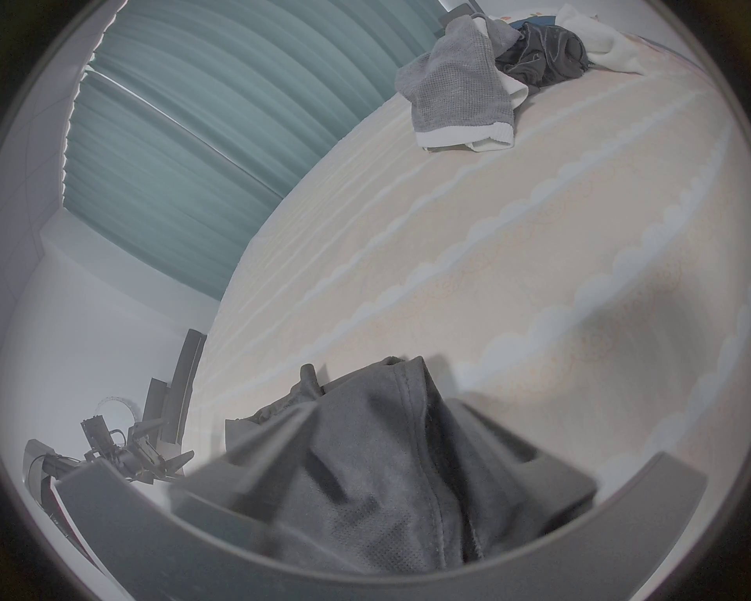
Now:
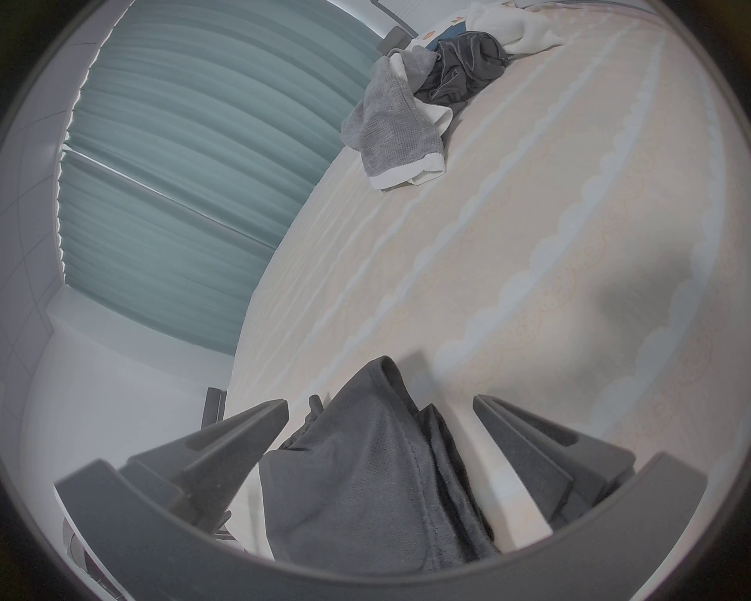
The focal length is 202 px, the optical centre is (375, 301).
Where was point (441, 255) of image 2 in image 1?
[506, 231]
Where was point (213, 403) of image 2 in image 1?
[191, 346]
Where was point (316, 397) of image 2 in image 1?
[310, 366]
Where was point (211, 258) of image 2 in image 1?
[214, 197]
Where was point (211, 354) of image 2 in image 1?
[198, 295]
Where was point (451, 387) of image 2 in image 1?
[502, 392]
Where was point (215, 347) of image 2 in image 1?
[203, 289]
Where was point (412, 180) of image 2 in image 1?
[472, 144]
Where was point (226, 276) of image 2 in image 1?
[227, 217]
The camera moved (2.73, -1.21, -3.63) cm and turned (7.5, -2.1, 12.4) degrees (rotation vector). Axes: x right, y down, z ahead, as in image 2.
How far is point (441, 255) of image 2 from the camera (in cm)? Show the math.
Same point in image 1: (506, 231)
Lens distortion: too large to triangulate
Estimated depth ≈ 15.4 cm
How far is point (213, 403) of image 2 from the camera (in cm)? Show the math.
Same point in image 1: (191, 346)
Lens distortion: too large to triangulate
Estimated depth ≈ 172.4 cm
